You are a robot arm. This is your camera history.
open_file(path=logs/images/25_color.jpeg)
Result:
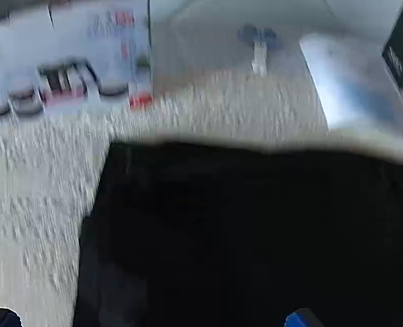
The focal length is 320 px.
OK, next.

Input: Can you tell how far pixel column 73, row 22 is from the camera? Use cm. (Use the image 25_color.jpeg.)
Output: 23.8 centimetres
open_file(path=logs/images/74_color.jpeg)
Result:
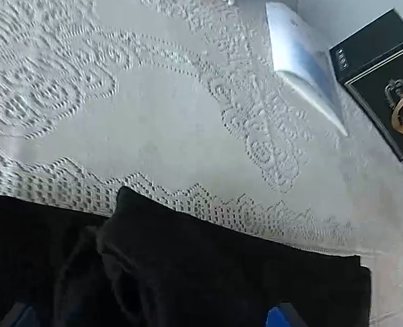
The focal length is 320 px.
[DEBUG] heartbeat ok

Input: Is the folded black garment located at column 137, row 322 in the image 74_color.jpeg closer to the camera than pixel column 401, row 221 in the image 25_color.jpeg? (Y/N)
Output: Y
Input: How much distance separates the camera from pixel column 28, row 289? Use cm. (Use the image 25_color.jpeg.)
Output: 21.2 centimetres
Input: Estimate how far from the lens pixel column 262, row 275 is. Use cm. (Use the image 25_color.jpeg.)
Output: 23.9 centimetres
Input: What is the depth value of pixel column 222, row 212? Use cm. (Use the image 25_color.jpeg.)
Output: 26.8 centimetres
